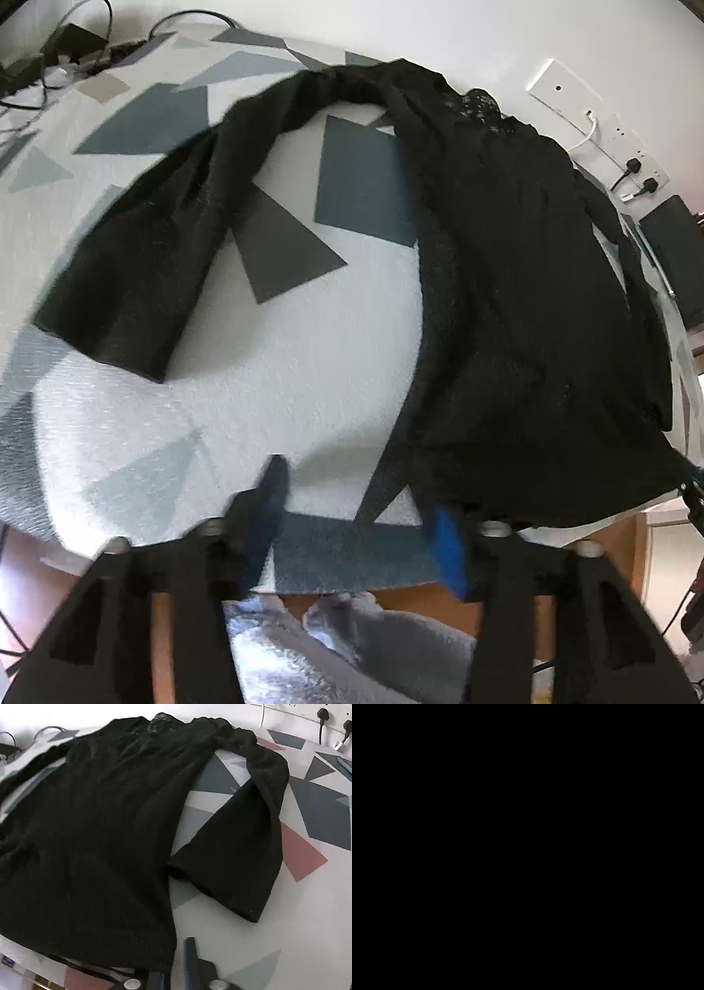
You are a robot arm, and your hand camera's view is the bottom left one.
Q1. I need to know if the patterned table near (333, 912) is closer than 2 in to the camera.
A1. Nope.

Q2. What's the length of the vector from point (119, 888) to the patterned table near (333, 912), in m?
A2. Looks like 0.166 m.

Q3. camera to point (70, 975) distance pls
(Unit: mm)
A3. Point (70, 975) sits about 113 mm away.

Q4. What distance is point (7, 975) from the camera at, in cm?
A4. It's about 49.1 cm away.

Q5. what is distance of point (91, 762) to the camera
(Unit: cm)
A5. It's about 29.1 cm away.

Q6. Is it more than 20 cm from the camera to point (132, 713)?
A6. Yep.

